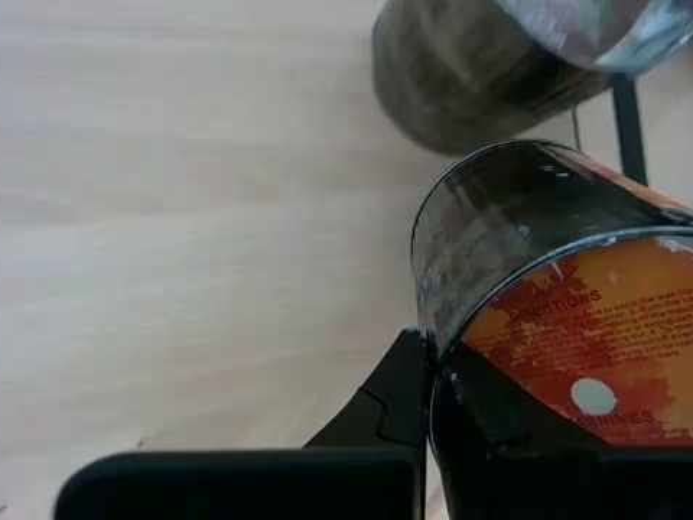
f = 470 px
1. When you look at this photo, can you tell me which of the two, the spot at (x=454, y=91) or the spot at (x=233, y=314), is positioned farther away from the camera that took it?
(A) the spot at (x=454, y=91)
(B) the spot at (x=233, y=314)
(B)
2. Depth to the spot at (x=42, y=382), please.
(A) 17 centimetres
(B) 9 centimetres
(A)
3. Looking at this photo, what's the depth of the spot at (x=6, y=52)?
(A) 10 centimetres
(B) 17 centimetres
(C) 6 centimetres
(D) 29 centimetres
(B)
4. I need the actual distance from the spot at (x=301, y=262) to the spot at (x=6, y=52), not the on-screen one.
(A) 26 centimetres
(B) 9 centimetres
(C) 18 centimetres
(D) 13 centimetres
(D)
